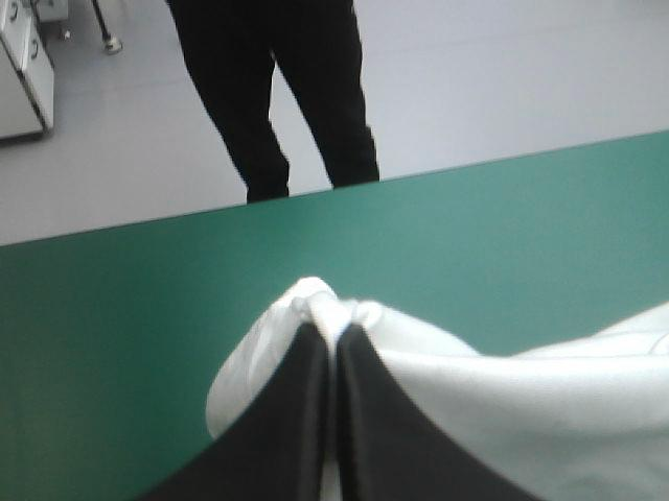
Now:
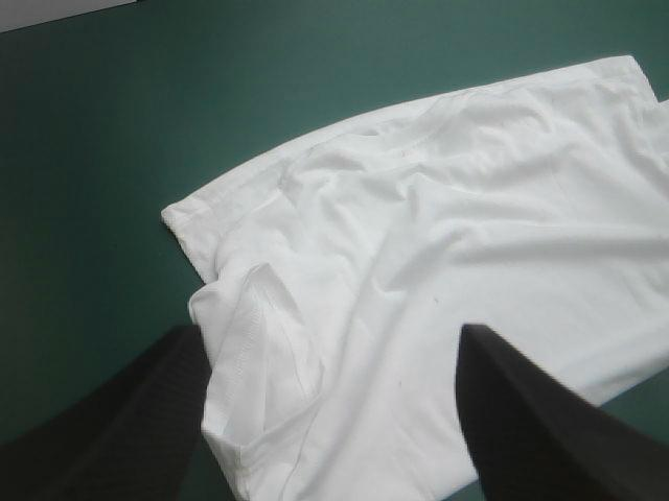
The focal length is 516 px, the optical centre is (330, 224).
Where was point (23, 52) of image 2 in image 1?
[162, 243]
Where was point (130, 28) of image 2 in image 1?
[248, 229]
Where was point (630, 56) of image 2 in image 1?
out of view
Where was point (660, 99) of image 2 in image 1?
out of view
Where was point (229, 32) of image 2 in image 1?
[328, 237]
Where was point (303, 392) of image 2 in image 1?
out of view
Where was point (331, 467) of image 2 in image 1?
out of view
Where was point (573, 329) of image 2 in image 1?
out of view
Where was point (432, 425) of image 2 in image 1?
out of view
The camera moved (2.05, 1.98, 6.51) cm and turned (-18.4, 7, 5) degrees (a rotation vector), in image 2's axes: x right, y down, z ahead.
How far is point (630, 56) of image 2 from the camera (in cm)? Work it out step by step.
Match in image 1: out of view, so can't triangulate
Depth ≈ 57.2 cm
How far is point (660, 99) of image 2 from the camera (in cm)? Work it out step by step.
Match in image 1: out of view, so can't triangulate
Depth ≈ 55.2 cm
